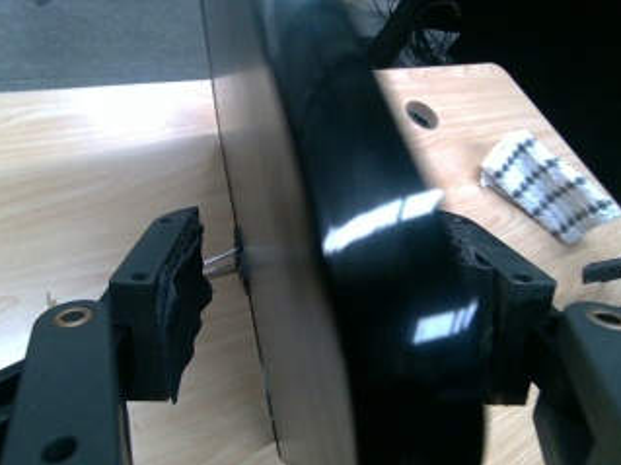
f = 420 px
What's the camera depth reading for the cloth at (547, 185) in centimetres?
roughly 49.9 centimetres
Hey, how wide's the cloth at (547, 185) in centimetres?
roughly 6.9 centimetres
What's your best estimate of how long the cloth at (547, 185) is in centimetres?
roughly 14.2 centimetres
